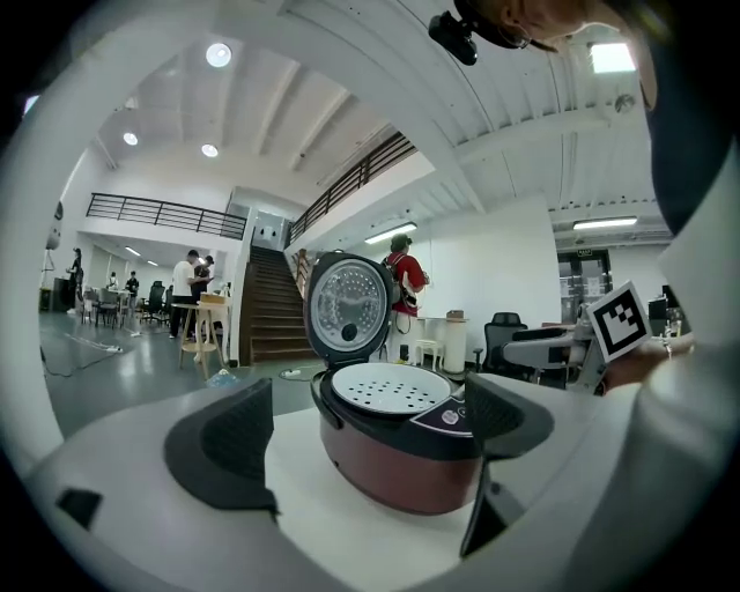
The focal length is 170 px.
The distance of the cooker @ <392, 444> from the spot at <401, 215> is about 11 feet.
When the spot at <324, 402> and the cooker @ <392, 444> are compared by distance to the camera, the closer is the cooker @ <392, 444>.
Comparing the spot at <459, 412> with the spot at <298, 420>, the object at greater depth is the spot at <298, 420>.
The segment joining the spot at <435, 226> and the spot at <298, 420> has a length of 11 feet.
Seen from the camera, the spot at <294, 324> lies at a depth of 10 feet.
Along the camera's viewing axis, the spot at <401, 215> is 10 feet out.
The spot at <435, 226> sits 10 feet from the camera.
The spot at <394, 193> is at a depth of 7 feet.
